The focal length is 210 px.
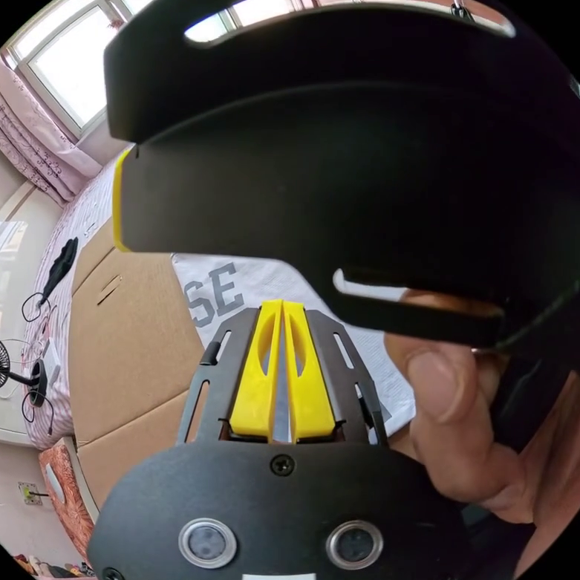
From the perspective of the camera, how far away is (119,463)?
26.7 cm

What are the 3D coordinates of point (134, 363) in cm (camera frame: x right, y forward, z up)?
(-34.4, 36.4, -15.9)

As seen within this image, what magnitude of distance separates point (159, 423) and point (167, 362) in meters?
0.125

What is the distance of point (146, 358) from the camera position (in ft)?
1.189

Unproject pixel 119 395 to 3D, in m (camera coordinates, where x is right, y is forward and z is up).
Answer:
(-0.392, 0.339, -0.238)

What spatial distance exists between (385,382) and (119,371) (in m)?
0.551

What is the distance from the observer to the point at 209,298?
0.361 m

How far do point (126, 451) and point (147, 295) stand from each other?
376mm

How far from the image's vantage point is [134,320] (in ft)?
1.359

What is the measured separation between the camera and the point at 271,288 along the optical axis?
1.142 feet

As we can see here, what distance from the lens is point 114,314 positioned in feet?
1.457

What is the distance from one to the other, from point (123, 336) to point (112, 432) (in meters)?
0.245

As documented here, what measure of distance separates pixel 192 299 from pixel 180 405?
7.83 inches

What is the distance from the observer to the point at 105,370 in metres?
0.376

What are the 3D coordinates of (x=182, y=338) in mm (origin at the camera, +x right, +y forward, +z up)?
(-207, 362, -91)

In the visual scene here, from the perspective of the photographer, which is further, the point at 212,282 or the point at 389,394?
the point at 212,282

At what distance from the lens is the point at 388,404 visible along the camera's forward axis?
9.35 inches

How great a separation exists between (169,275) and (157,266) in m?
0.065

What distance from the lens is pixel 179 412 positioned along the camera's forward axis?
29.9 cm
